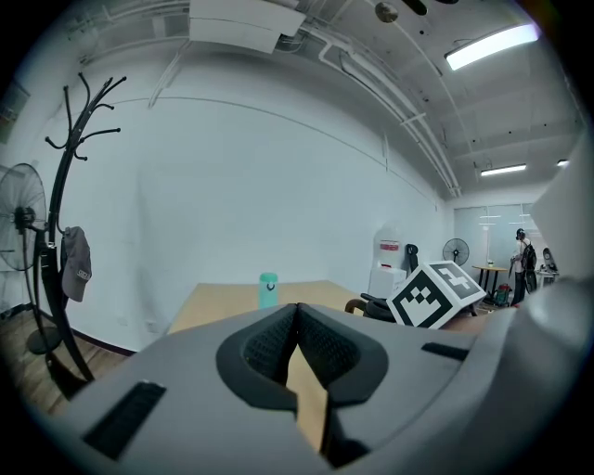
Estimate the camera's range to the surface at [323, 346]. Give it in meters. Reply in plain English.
The depth is 0.07 metres.

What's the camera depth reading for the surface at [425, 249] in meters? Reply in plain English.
Roughly 2.31 metres.

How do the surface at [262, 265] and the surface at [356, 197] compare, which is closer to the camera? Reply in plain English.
The surface at [262, 265], by the look of it.

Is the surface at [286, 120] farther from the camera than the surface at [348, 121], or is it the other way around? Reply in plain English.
The surface at [348, 121] is further away.

